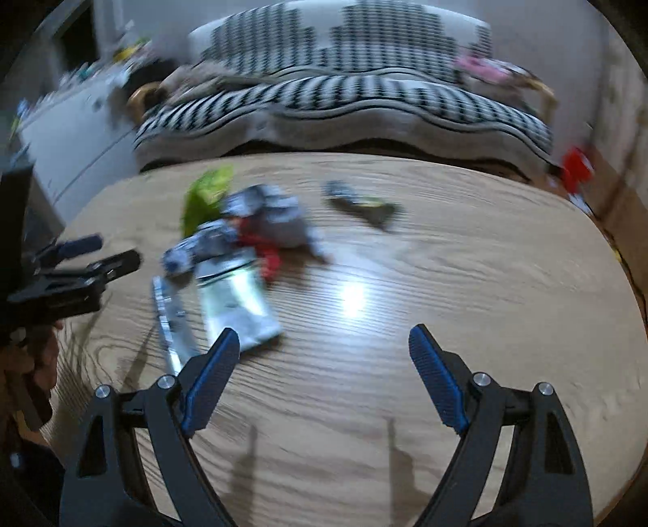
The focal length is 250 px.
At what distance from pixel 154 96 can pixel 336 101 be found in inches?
32.69

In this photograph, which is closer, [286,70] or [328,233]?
[328,233]

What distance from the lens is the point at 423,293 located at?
199 millimetres

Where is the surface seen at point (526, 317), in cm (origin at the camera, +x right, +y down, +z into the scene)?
(18.8, 4.8, 17.2)

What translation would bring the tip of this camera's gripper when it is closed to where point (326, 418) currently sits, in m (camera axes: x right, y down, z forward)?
(0.000, 0.064, 0.013)

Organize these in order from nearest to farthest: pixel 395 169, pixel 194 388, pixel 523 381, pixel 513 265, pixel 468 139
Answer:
1. pixel 194 388
2. pixel 523 381
3. pixel 513 265
4. pixel 395 169
5. pixel 468 139

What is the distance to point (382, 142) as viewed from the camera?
656 millimetres

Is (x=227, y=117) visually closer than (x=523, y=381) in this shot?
No

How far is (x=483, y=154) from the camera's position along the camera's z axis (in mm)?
615

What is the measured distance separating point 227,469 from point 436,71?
4.463 ft

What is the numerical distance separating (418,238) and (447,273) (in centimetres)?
4.9

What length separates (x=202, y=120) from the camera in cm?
65.0

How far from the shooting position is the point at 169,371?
0.532 feet

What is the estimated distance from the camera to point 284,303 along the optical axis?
20.2 centimetres

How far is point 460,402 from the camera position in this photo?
0.065m

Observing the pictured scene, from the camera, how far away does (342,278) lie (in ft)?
0.704

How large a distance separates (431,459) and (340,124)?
0.743 meters

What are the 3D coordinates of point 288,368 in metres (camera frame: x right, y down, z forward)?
(-0.026, 0.074, 0.167)

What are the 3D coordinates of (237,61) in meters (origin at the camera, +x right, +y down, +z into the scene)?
(-0.436, -1.012, 0.859)

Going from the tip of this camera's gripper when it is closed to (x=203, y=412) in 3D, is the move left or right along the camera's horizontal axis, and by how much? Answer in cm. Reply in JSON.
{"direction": "left", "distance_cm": 4.5}

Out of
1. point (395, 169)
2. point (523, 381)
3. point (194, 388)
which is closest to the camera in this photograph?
point (194, 388)

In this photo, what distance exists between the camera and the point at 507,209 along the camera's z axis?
26.9 cm

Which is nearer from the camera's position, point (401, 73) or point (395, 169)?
point (395, 169)

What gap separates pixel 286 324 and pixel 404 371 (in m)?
0.097

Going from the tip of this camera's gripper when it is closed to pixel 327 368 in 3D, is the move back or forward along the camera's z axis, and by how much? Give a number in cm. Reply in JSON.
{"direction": "forward", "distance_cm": 3.6}

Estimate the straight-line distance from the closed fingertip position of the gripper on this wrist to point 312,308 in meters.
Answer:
0.069

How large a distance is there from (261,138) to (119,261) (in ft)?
2.149
